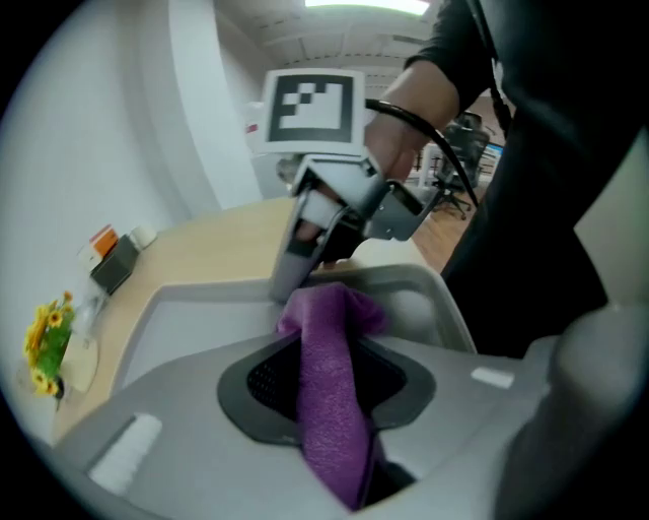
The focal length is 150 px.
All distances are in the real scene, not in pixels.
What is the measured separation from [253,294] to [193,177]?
0.921 m

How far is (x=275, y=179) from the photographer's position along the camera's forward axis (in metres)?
1.309

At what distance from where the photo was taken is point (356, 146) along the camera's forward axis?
0.074 metres

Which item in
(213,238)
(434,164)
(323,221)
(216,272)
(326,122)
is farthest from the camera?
(434,164)

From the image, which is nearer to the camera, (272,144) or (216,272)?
(272,144)

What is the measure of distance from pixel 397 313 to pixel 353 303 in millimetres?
46

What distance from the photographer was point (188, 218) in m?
0.737

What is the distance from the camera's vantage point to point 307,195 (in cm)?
9.7

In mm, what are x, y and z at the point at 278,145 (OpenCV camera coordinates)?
(-27, -64, 74)

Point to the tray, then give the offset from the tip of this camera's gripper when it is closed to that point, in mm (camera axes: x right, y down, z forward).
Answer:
[194, 316], offset (-169, 20, 36)

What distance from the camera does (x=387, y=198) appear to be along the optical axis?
0.105 metres

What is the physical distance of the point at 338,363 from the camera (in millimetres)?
77

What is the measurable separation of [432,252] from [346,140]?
1562 mm

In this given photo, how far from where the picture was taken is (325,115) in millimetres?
68

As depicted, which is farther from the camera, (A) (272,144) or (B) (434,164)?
(B) (434,164)

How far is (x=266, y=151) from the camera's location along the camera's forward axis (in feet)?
0.246

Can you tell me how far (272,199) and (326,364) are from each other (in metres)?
0.446

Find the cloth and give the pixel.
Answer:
(330,397)

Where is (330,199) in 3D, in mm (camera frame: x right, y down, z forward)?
(4, -40, 102)
